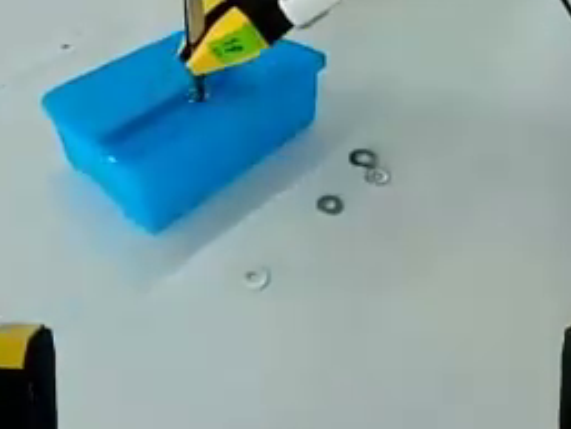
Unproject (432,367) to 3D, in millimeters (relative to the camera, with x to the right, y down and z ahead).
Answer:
(66, 73, 203)

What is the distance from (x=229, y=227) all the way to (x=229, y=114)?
0.07 m

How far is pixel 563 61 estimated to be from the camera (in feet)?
1.36

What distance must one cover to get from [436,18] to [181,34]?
307 millimetres

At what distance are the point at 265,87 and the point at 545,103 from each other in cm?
25.1

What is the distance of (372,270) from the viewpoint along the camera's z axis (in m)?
0.25

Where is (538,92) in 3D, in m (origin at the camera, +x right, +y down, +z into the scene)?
(0.229, -0.102, 0.369)

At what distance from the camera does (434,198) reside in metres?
0.28

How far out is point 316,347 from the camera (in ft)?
0.70

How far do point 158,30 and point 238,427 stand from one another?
0.42 m

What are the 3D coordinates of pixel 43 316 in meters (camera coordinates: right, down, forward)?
(-0.126, 0.059, 0.221)

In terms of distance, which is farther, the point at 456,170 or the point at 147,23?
the point at 147,23

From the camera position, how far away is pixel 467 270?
0.793 ft

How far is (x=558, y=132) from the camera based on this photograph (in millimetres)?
326

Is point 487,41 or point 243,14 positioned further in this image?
point 487,41

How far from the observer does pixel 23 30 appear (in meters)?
0.49

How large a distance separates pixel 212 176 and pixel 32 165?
0.472 feet

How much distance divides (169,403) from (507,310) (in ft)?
0.55

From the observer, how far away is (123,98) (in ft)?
1.07

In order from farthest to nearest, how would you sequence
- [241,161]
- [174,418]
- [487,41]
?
[487,41] > [241,161] > [174,418]

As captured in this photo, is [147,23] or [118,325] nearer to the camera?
[118,325]

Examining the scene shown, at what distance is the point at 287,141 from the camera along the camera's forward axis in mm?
325

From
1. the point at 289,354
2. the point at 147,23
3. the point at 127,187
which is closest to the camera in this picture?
the point at 289,354
